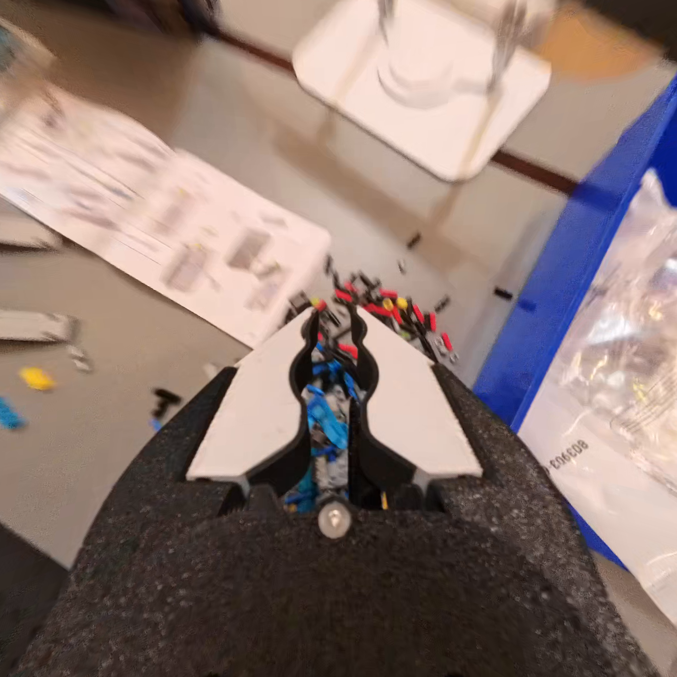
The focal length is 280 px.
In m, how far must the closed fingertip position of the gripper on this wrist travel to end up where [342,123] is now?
0.246

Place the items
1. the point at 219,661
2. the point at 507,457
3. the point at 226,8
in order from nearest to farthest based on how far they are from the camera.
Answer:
the point at 219,661
the point at 507,457
the point at 226,8

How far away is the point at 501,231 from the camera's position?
26.5cm

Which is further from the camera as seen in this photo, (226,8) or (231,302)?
(226,8)

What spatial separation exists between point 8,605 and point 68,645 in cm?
31.4

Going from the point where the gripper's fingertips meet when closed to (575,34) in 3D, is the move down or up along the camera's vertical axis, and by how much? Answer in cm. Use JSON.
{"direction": "up", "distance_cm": 13.5}

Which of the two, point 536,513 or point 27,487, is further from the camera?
point 27,487

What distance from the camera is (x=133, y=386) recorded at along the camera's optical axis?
25.5 centimetres

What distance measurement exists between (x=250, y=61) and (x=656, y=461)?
1.552ft

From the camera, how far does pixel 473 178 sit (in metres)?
0.274

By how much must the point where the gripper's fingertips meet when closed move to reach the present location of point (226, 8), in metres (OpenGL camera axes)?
(-0.124, 0.352, -0.165)

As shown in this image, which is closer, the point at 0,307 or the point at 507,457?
the point at 507,457

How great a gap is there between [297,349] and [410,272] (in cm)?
19.1

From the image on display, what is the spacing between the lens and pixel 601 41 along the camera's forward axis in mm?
138

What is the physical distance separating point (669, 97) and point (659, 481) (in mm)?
224

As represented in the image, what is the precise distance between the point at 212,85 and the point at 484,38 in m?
0.285

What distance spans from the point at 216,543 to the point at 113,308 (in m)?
0.297

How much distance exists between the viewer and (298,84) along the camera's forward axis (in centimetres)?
29.8

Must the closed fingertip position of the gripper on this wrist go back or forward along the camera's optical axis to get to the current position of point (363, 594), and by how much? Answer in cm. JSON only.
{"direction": "back", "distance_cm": 10.9}

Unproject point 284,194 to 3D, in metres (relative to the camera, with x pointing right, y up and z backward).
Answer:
(-0.053, 0.141, -0.279)

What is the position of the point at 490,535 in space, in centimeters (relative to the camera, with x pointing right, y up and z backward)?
(2.7, -3.5, -5.1)

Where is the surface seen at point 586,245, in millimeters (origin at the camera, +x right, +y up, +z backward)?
(150, 56, -171)

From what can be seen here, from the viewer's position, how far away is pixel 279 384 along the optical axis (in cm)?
8.7

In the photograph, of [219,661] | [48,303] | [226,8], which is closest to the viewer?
[219,661]

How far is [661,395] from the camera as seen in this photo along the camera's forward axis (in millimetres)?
158

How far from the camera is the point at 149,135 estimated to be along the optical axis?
0.897 feet

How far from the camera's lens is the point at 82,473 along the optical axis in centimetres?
24.4
